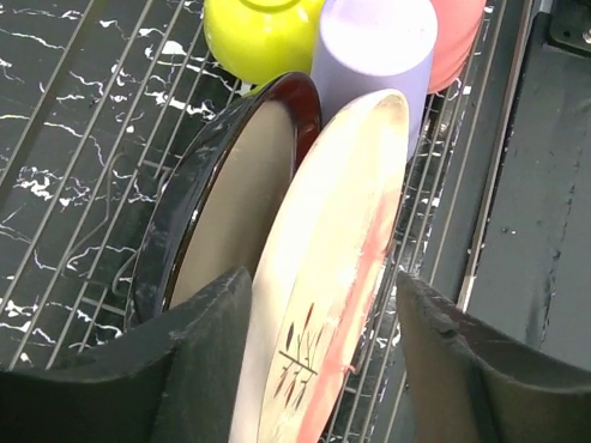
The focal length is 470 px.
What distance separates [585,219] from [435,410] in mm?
338

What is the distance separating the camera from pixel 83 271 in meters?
0.366

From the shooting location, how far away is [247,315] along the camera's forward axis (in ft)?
0.451

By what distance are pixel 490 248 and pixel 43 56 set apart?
403 mm

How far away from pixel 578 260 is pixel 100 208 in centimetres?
37.7

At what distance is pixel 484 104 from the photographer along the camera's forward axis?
15.18 inches

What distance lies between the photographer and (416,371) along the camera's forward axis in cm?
10.9

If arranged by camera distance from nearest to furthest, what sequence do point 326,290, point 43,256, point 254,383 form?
point 254,383
point 326,290
point 43,256

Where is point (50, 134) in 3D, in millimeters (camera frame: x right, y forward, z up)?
(-198, 392, 71)

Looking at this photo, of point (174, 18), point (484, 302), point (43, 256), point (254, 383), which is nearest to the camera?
point (254, 383)

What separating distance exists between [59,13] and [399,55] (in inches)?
13.13

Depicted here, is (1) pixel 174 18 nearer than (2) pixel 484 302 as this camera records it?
No

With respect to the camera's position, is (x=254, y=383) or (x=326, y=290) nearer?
(x=254, y=383)

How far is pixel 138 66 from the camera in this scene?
1.322 feet

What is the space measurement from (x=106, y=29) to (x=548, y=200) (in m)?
0.399

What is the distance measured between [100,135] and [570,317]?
15.65 inches

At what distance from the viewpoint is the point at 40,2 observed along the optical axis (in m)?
0.420

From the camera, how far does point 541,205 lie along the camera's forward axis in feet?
1.185

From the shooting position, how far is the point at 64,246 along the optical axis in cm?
37.1

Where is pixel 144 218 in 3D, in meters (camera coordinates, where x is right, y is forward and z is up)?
(-0.117, 0.373, 0.002)

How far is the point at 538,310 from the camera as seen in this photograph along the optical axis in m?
0.342

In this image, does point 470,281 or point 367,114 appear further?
point 470,281

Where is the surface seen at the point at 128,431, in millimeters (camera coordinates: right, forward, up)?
(-20, 58, -25)
